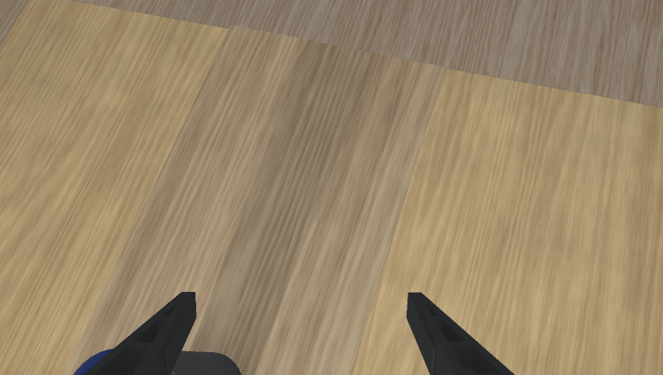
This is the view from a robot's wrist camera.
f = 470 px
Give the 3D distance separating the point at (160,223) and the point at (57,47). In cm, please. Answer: 24.3 cm
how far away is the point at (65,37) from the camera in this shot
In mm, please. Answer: 491 mm
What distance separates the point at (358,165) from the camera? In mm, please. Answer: 394 mm
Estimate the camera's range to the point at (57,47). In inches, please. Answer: 19.2 in
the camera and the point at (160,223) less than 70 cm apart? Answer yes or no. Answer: yes
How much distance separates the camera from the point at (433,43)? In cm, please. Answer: 116.4 cm
